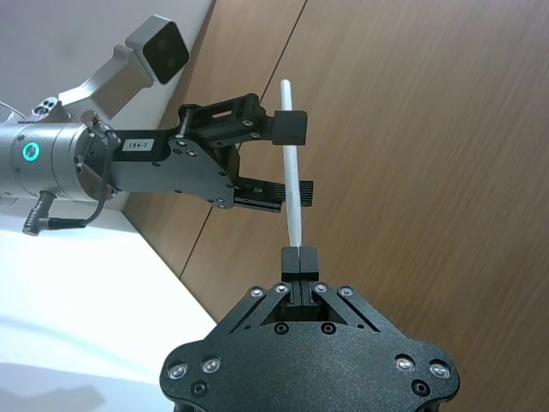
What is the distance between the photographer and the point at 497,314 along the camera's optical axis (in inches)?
13.80

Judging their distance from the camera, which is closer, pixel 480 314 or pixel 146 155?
pixel 146 155

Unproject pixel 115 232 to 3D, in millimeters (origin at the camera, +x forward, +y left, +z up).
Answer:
(799, 383, -63)

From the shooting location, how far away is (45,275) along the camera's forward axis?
1.712 ft

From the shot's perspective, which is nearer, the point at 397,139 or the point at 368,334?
the point at 368,334

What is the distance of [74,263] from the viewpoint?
591 millimetres

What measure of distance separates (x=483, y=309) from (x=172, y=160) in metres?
0.35

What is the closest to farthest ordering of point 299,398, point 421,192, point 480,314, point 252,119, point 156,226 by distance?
point 299,398 < point 252,119 < point 480,314 < point 421,192 < point 156,226

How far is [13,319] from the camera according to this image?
0.41 m

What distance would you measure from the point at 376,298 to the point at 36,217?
381mm

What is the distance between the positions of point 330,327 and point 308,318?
31 mm

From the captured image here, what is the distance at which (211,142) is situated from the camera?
8.17 inches

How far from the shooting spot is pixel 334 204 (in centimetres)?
51.6

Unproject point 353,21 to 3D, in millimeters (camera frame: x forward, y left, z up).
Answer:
(567, -131, 312)

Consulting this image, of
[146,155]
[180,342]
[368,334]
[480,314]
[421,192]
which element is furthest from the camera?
[180,342]

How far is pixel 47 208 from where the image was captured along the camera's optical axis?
24.6 centimetres

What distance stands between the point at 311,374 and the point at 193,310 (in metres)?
0.57

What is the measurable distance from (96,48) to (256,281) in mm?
634

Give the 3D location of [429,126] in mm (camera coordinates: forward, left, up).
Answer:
(445, -203, 105)

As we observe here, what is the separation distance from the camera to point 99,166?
243 mm

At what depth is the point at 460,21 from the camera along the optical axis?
449mm

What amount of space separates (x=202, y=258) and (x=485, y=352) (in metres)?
0.51
